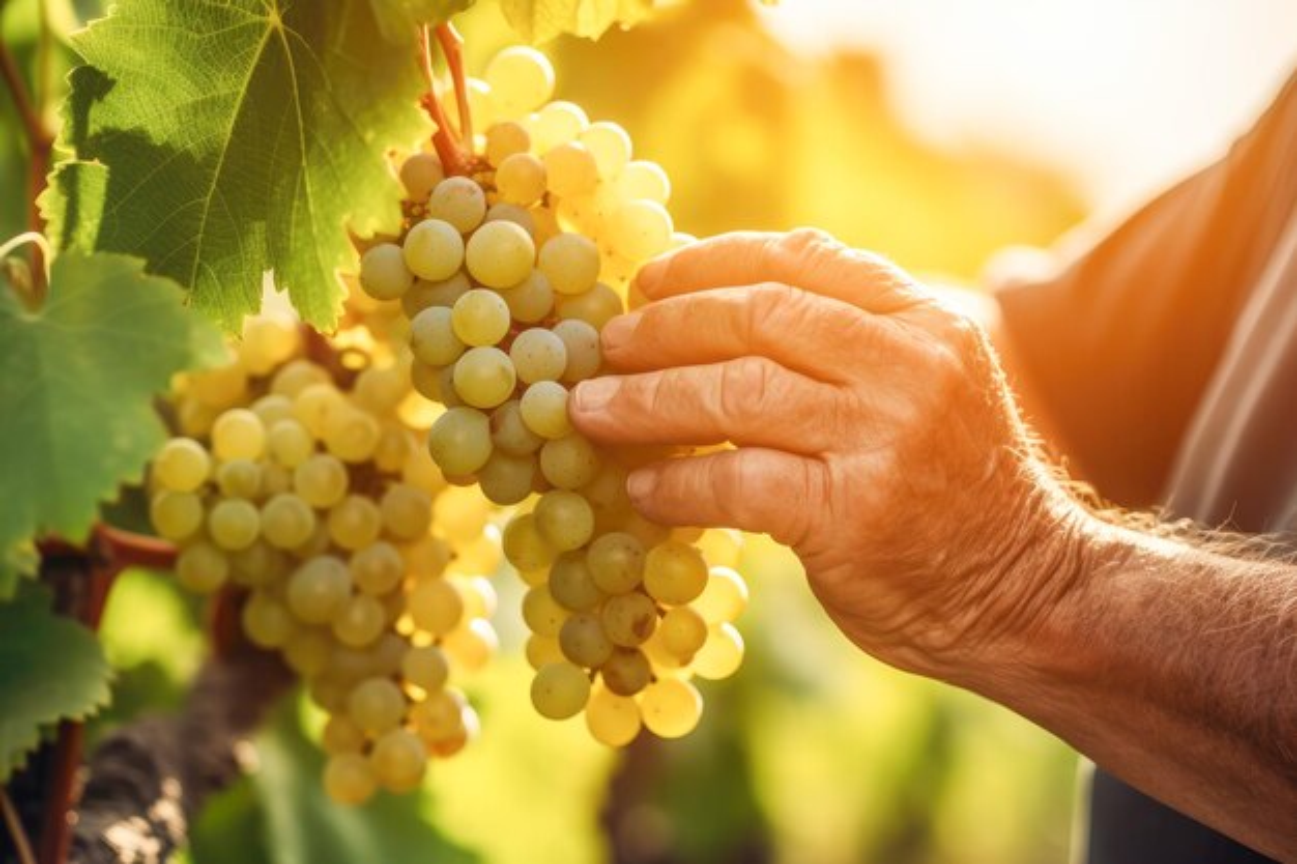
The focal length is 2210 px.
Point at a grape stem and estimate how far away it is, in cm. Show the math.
Position in the image: (456, 75)
Endpoints: (446, 21), (471, 148)
Span in the image = √((471 − 446)² + (148 − 21)²) = 129 px
Actual span ≈ 3.8 cm
Depth = focal length × actual span / span in the image = 2210 × 3.8 / 129 = 65.1 cm
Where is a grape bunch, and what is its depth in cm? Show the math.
Position in the image: (516, 378)
Endpoints: (492, 61), (635, 732)
Span in the image = √((635 − 492)² + (732 − 61)²) = 686 px
Actual span ≈ 20.7 cm
Depth = focal length × actual span / span in the image = 2210 × 20.7 / 686 = 66.7 cm
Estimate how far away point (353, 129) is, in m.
0.643
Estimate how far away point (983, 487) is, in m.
0.687
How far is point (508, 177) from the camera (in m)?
0.659
